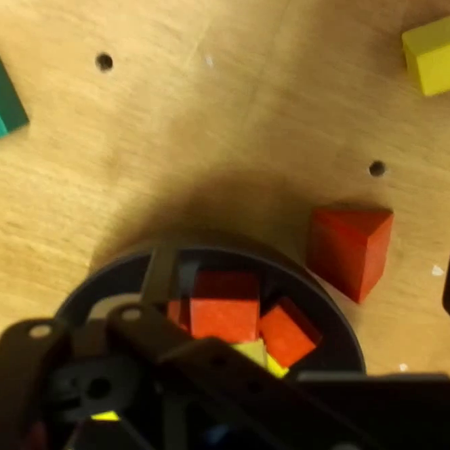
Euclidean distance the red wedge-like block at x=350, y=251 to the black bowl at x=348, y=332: 0.042 meters
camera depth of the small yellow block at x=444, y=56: 0.236 meters
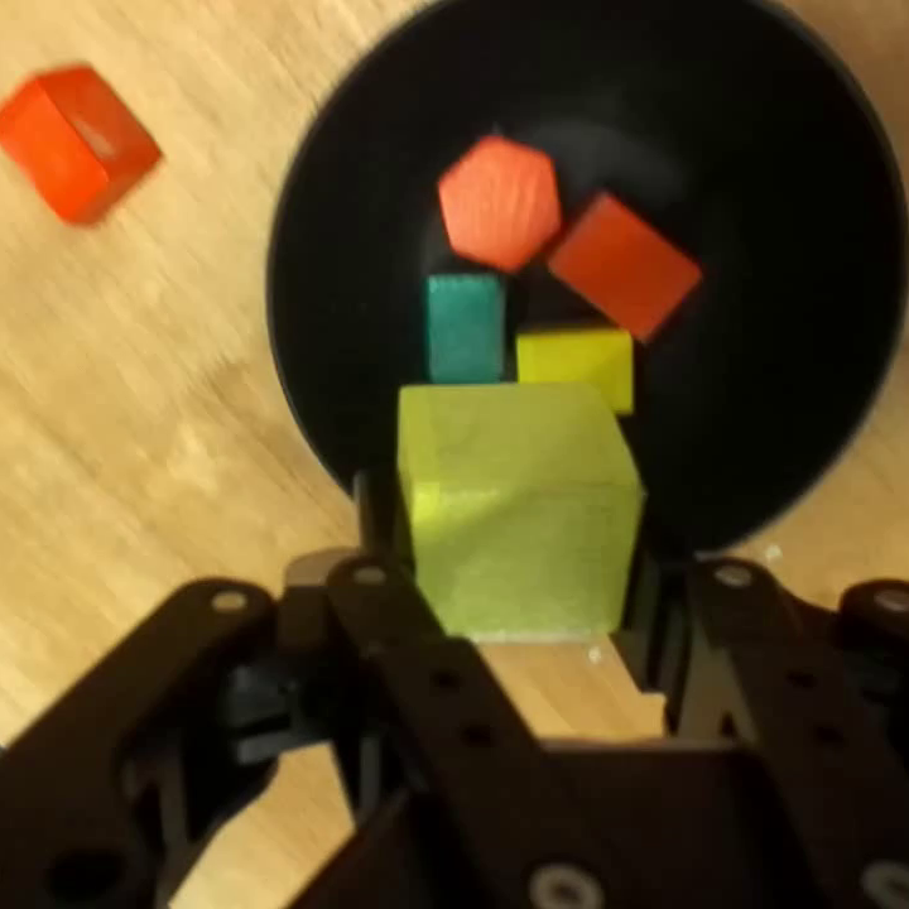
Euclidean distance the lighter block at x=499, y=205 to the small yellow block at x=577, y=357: 0.053 meters
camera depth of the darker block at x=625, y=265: 0.272 meters
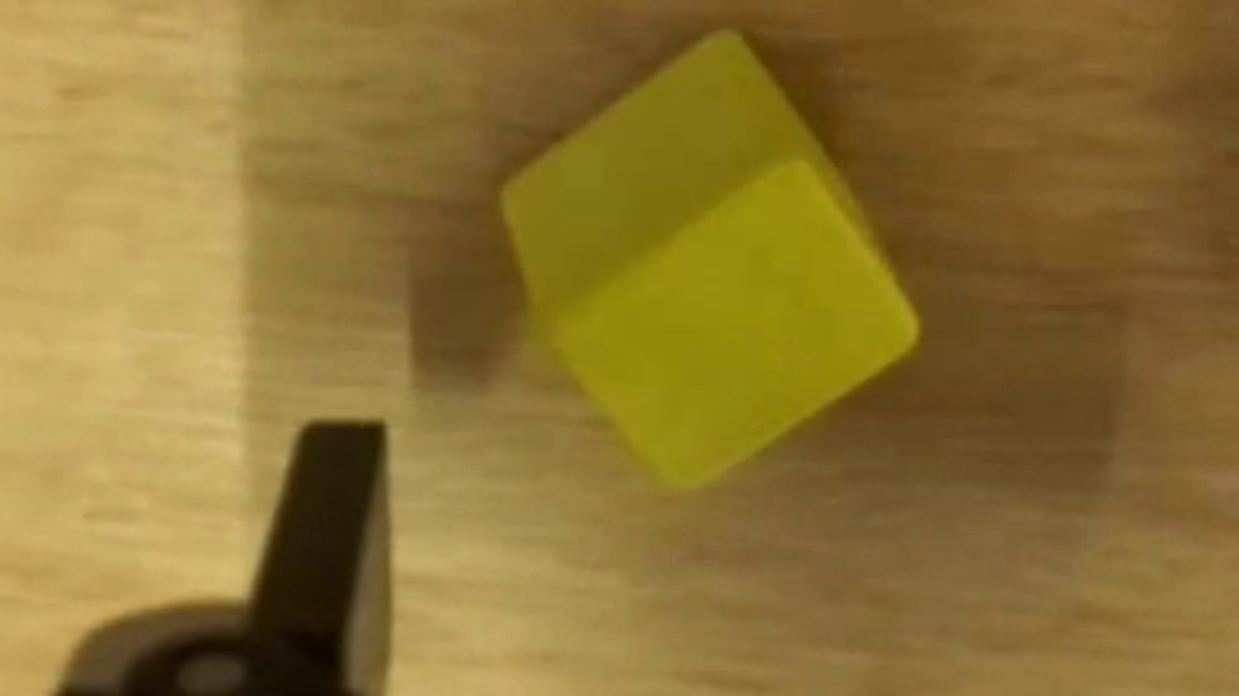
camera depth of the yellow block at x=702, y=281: 0.157 meters
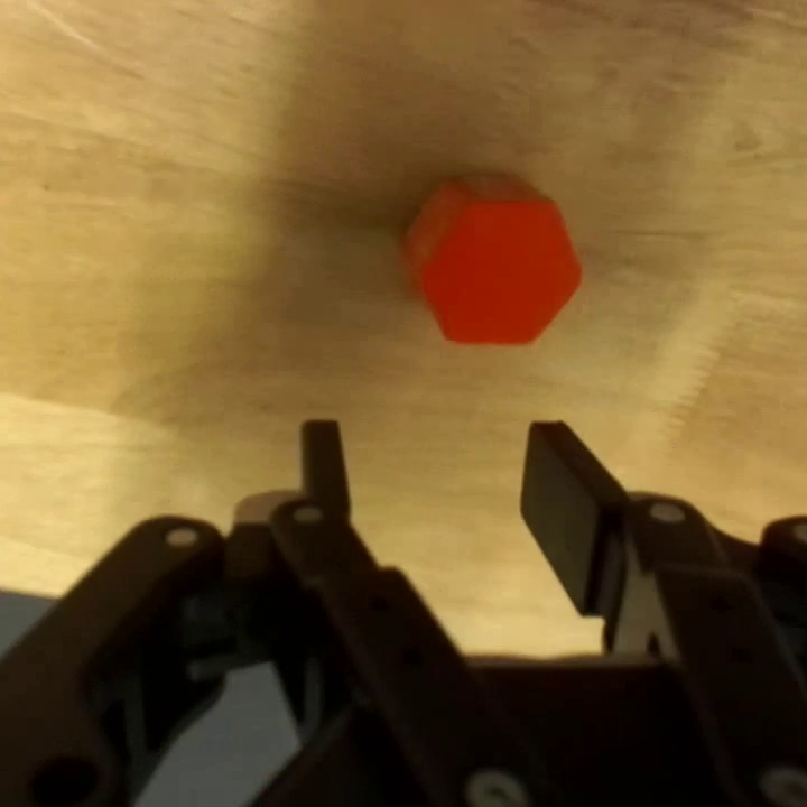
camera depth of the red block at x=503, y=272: 0.179 meters
